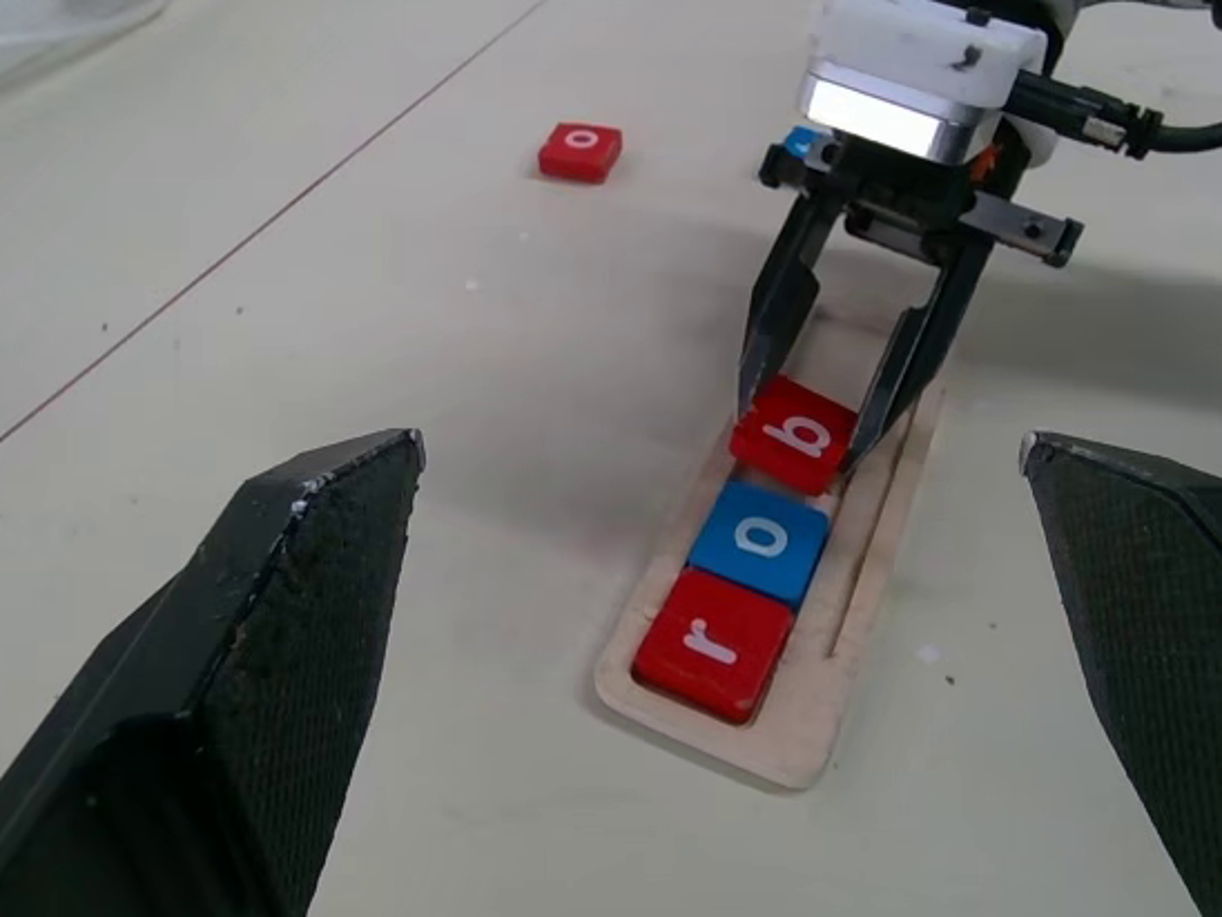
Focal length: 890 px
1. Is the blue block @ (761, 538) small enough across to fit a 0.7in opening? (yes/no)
no
